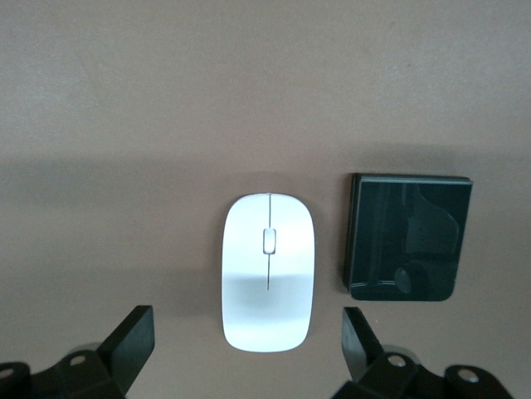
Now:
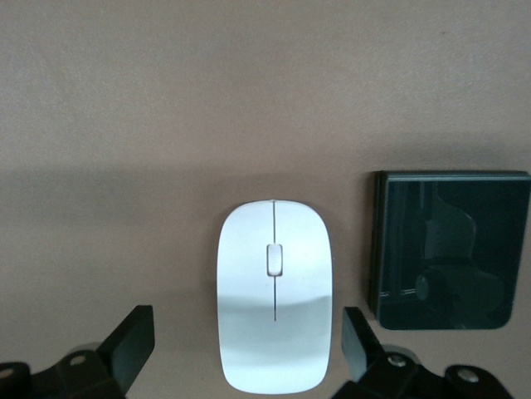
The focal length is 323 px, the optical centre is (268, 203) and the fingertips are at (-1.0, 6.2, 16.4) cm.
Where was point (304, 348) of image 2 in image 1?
[291, 314]
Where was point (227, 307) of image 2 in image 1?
[230, 278]
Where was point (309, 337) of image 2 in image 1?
[295, 305]
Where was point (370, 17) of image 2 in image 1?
[352, 49]
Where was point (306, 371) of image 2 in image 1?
[291, 333]
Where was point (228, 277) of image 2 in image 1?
[231, 254]
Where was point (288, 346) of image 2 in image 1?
[278, 311]
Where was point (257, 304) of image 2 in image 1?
[253, 276]
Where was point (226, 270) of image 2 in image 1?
[229, 248]
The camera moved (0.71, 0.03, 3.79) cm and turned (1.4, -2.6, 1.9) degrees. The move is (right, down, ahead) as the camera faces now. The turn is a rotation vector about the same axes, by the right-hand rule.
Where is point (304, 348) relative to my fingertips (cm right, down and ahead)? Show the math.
Match in image 1: (291, 314)
Lens distortion: small
Without the rotation = (291, 314) rotated by (-1.4, 2.6, -1.9) degrees = (310, 322)
Shift in y = 322 - 348 = -26 px
Pixels from centre = 322 - 203 = 119 px
Depth = (focal length * move down - pixels from centre * move ahead) / shift = (323 * 0.03 - 119 * 3.79) / (-26) = (9.69 - 451.01) / (-26) = -441.32 / (-26) = 17.0 cm
Right of the camera = (x - centre x) * depth / focal length = (304 - 268) * 17.0 / 323 = 1.9 cm
Down from the camera = (y - centre y) * depth / focal length = (348 - 203) * 17.0 / 323 = 7.6 cm
From the fingertips = (right, down, depth) - fingertips = (1.9, 7.6, 17.0) - (-1.0, 6.2, 16.4) = (2.9, 1.4, 0.6) cm
Would closing now pinch that exact spot? maybe
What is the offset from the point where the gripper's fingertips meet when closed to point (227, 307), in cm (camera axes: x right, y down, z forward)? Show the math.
Match in image 1: (230, 278)
Lens distortion: small
Without the rotation = (230, 278) rotated by (-1.4, 2.6, -1.9) degrees = (247, 287)
Shift in x = 247 - 227 = 20 px
Pixels from centre = 247 - 268 = -21 px
Depth = (focal length * move right - pixels from centre * move ahead) / shift = (323 * 0.71 - (-21) * 3.79) / 20 = (229.33 - (-79.59)) / 20 = 308.92 / 20 = 15.4 cm
Right of the camera = (x - centre x) * depth / focal length = (227 - 268) * 15.4 / 323 = -2.0 cm
Down from the camera = (y - centre y) * depth / focal length = (307 - 203) * 15.4 / 323 = 5.0 cm
From the fingertips = (right, down, depth) - fingertips = (-2.0, 5.0, 15.4) - (-1.0, 6.2, 16.4) = (-1.0, -1.2, -1.0) cm
Would closing now pinch that exact spot? maybe
